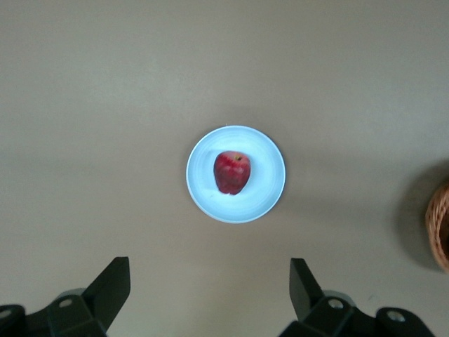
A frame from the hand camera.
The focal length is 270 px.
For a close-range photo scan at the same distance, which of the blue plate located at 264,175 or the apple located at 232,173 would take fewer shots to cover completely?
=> The apple
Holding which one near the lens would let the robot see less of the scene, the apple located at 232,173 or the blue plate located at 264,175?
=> The blue plate
